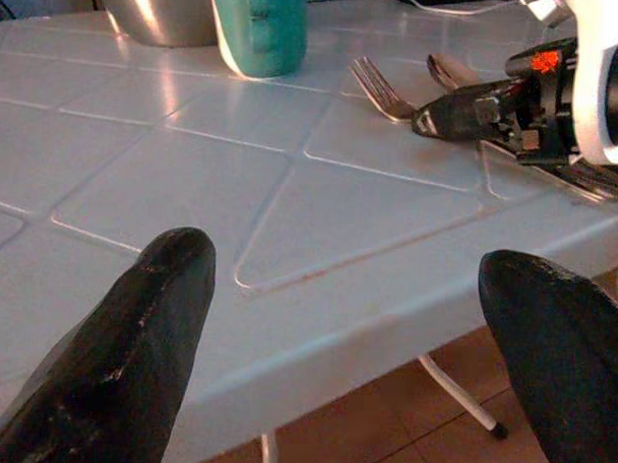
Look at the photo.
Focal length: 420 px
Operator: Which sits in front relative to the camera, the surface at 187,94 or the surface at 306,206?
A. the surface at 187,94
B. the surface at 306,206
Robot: B.
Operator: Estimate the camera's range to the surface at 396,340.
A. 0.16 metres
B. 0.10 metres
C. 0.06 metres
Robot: A.
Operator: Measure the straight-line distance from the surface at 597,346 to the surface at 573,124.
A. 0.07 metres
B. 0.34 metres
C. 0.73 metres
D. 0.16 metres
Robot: D.
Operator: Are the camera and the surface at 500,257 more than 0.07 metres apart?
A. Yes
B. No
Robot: A.
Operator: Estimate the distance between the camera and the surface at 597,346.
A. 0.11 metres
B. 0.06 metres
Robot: B.
